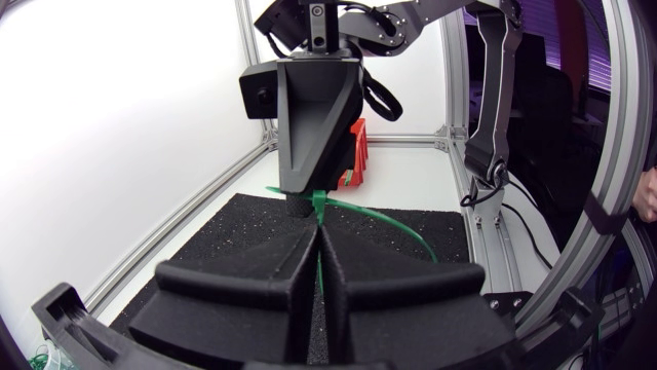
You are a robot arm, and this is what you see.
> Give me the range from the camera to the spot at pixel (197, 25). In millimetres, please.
Approx. 581 mm
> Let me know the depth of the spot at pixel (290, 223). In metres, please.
Approx. 0.495 m
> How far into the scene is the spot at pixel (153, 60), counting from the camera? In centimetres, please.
Approx. 46.7 cm
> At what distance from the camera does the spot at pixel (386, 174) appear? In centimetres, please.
Approx. 63.0 cm
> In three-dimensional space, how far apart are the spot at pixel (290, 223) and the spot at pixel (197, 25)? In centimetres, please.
Approx. 68.0 cm
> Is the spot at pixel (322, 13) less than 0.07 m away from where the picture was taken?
No
